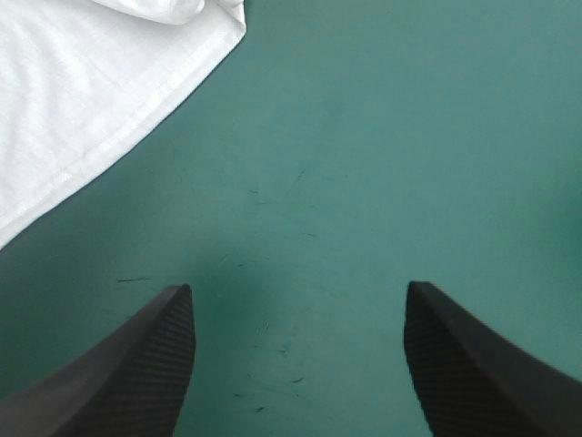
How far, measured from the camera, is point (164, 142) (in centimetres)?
33.7

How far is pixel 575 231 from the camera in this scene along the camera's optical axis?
0.384 meters

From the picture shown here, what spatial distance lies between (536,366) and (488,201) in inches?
12.67

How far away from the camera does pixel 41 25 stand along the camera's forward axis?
13.14 inches

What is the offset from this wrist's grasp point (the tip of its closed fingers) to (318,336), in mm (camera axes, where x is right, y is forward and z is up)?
(20, 213, -71)

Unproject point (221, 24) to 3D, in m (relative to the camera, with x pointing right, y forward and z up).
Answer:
(-0.054, 0.356, 0.137)

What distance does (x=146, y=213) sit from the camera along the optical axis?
32.7 cm

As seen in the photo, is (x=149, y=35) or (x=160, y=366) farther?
(x=149, y=35)

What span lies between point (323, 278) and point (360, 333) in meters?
0.050

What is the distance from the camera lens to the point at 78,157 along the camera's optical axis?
0.324 m

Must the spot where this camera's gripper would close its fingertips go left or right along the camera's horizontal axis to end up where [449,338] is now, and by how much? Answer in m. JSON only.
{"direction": "right", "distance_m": 0.031}

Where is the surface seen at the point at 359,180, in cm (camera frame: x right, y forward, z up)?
(5.6, 35.9, 1.3)

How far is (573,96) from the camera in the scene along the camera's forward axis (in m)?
0.405

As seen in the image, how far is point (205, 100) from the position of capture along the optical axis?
0.348 metres

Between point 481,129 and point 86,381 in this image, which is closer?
point 86,381

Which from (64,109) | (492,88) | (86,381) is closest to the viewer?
(86,381)

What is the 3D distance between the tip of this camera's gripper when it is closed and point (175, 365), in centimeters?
3.4

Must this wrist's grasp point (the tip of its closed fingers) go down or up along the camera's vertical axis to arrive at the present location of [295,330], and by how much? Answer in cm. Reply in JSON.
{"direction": "down", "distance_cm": 6.7}

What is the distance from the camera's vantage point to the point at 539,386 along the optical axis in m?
0.072

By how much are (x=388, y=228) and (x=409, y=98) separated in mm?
112

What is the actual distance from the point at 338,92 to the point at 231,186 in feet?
0.386

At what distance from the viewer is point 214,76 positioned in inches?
13.87

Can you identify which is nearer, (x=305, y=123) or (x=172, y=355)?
(x=172, y=355)

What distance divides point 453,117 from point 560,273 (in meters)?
0.156

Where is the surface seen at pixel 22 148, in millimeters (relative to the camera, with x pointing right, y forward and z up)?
(-188, 318, 34)

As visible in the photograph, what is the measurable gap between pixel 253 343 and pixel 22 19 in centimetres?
29.1

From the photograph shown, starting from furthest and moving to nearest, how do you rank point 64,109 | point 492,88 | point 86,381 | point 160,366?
point 492,88 → point 64,109 → point 160,366 → point 86,381
